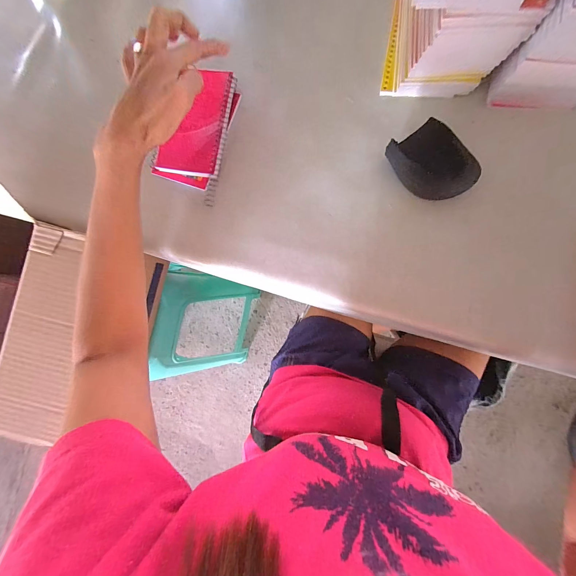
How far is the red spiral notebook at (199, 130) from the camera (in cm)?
33.4
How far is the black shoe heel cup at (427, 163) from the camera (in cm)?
29.4
